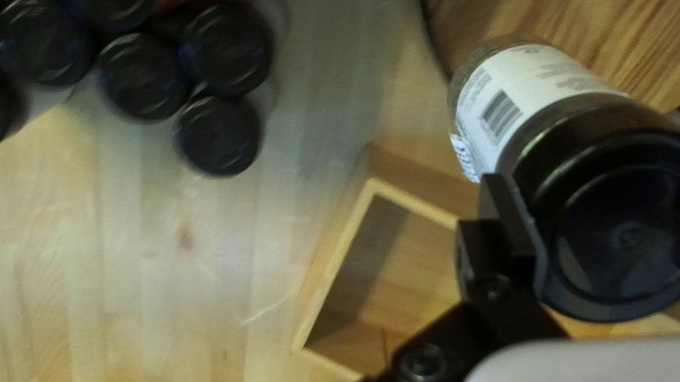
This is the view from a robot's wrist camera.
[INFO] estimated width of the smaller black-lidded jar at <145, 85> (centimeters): 4.0
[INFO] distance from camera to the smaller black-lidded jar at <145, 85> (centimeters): 28.8
